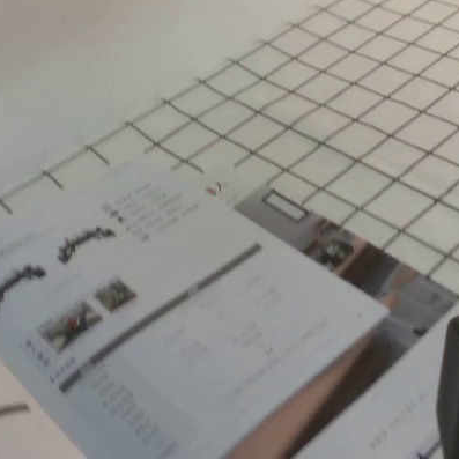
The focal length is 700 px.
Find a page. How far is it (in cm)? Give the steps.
Position in the image: (160, 323)
Opposite edges: (37, 399), (246, 220)
Apparent span = sqrt((246 - 37)^2 + (399 - 220)^2) = 275 px
Actual span: about 20.8 cm
Depth = focal length * actual span / apparent span = 700 * 20.8 / 275 = 52.9 cm
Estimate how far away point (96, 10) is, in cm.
61.3
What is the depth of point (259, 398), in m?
0.437
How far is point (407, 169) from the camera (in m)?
0.601
